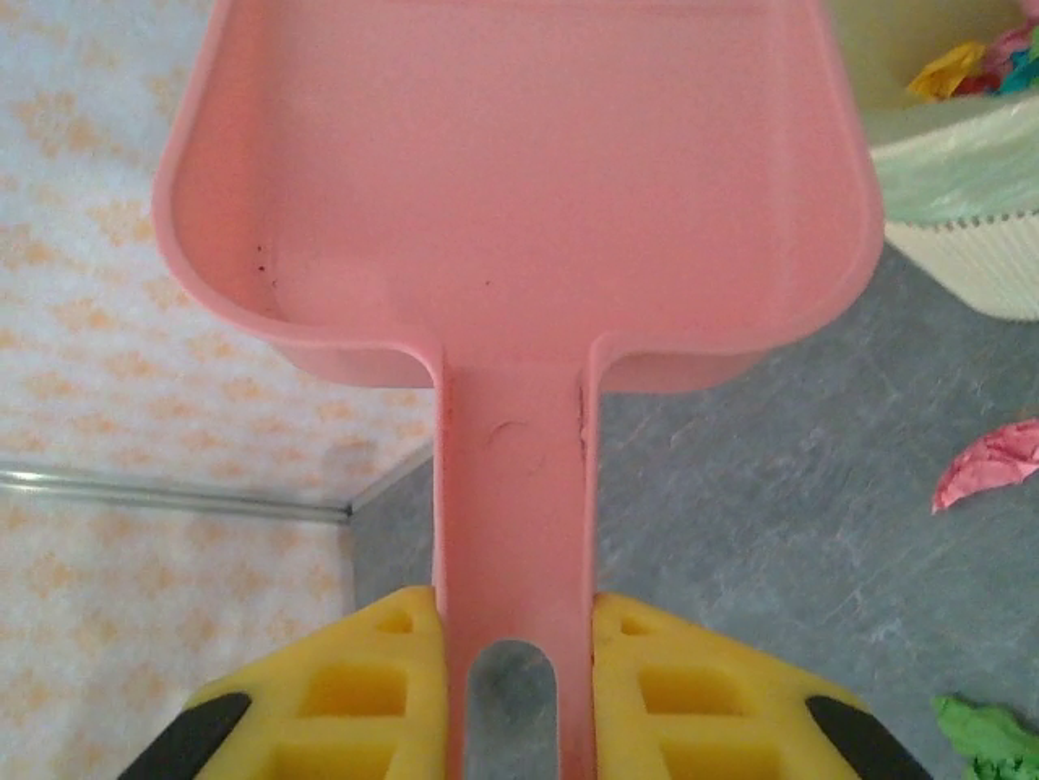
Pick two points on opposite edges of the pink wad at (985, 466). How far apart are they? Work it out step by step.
Real size ≈ 3.3 cm
Opposite edges: (977, 442), (993, 488)
Size in pixels = √((993 - 977)² + (488 - 442)²) = 49 px
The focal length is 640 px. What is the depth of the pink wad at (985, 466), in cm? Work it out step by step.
Depth = focal length · real size / size in pixels = 640 · 3.3 / 49 = 43.1 cm
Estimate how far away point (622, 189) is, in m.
0.148
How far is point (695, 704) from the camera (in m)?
0.071
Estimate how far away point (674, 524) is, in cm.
61.8
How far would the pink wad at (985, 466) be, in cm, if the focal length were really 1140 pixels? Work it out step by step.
Depth = focal length · real size / size in pixels = 1140 · 3.3 / 49 = 76.8 cm
